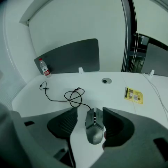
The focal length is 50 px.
**Estimate the distance from the camera to the spot at pixel <68, 40>.**
around 442 millimetres

**Could you estimate how far the spot at pixel <122, 39> is from the camera?**
around 301 millimetres

**How far into the scene is the white desk at <117, 90>, counting from the camera?**
around 246 millimetres

**Give me the direct distance from the spot at pixel <122, 39> to the white desk at <117, 90>.**
around 477 millimetres

**Would the spot at pixel <50, 77> be farther from the viewpoint than the spot at pixel <91, 56>?**
yes

**does the spot at pixel <101, 55> sit closer to the lens than the spot at pixel <57, 103> does**
no

**What distance separates the spot at pixel <51, 81> from the camera?**
around 471 millimetres

**how far is it the spot at pixel <51, 81> to the spot at pixel <68, 40>**
around 453 millimetres

